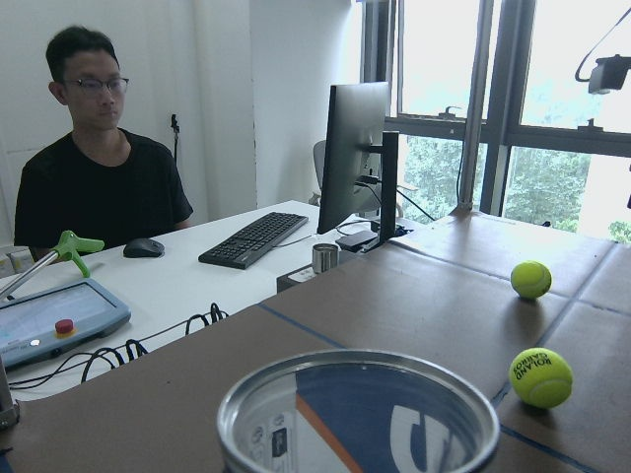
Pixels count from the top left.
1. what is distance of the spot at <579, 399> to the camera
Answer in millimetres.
Approx. 563 mm
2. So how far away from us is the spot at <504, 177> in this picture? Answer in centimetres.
Approx. 271.0 cm
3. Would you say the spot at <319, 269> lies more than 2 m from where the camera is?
No
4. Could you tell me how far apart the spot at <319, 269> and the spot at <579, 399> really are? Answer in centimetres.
Approx. 53.8 cm
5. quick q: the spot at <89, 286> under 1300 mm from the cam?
Yes
